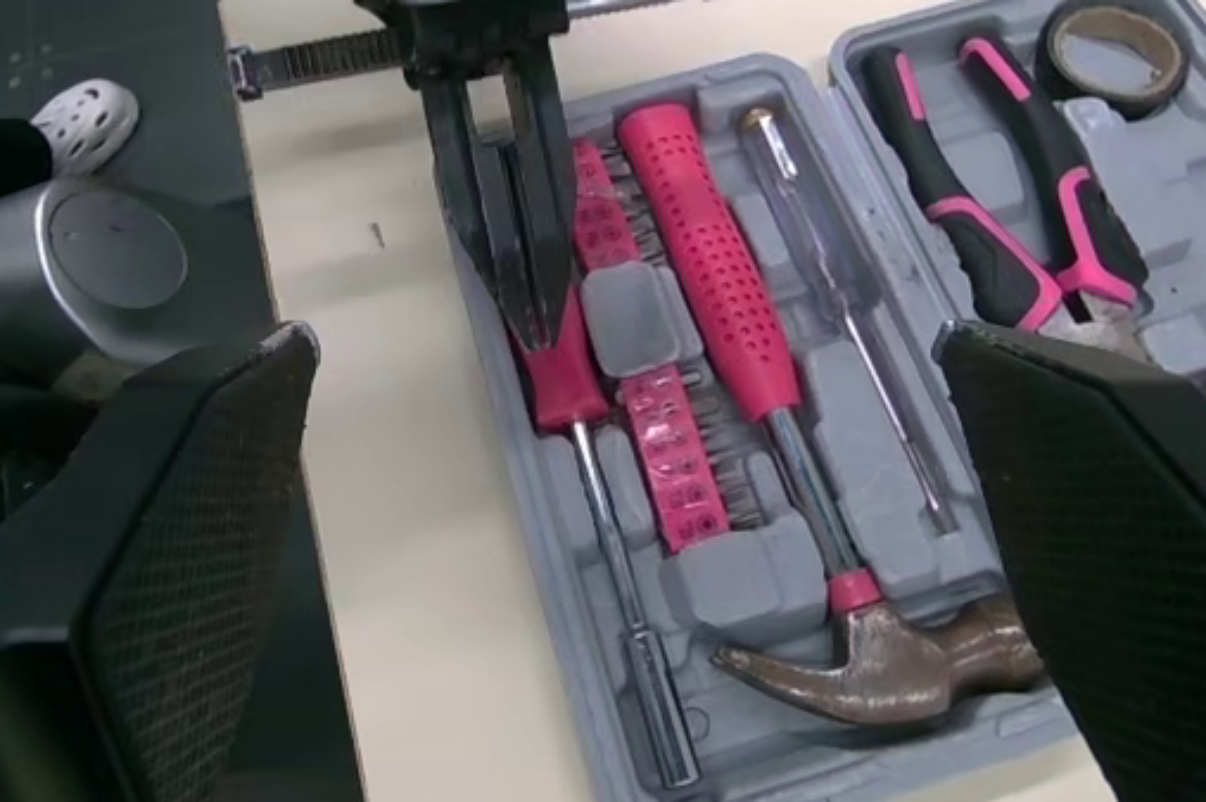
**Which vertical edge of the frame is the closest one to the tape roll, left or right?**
right

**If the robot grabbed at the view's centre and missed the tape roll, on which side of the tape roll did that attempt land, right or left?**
left

